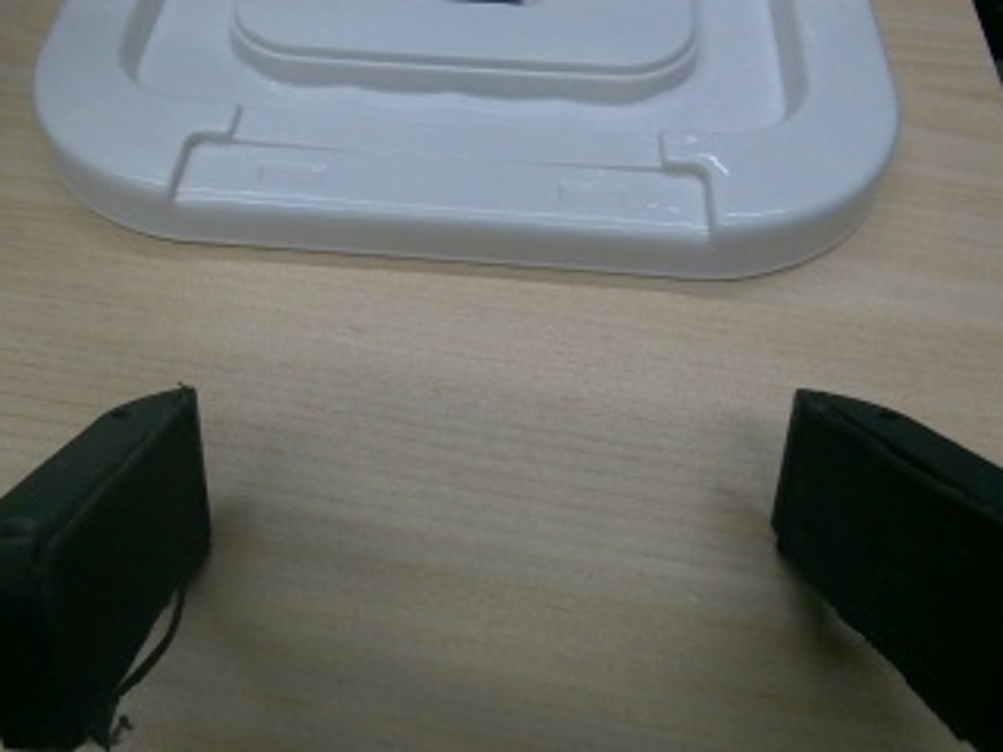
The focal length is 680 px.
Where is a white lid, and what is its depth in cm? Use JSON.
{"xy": [637, 136], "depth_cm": 13.0}
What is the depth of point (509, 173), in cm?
12.3
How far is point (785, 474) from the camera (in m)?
0.086
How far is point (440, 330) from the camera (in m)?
0.121
